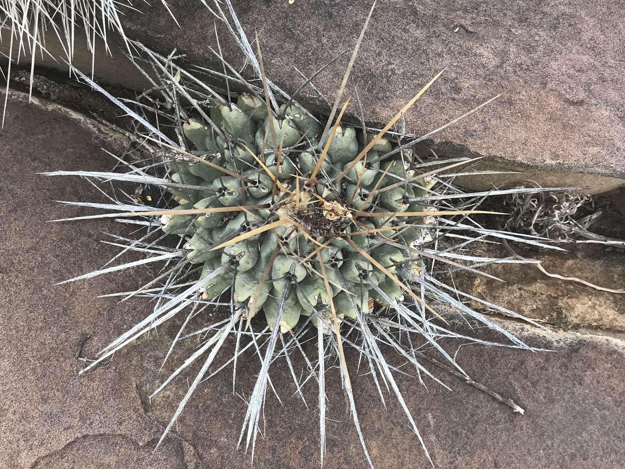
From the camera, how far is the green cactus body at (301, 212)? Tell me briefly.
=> 0.384 m or so.
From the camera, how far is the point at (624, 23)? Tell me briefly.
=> 0.469 m or so.
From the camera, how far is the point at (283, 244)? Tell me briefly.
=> 0.388 m or so.
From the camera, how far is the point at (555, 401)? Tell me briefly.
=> 0.488 m or so.
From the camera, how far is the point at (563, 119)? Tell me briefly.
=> 0.459 m or so.
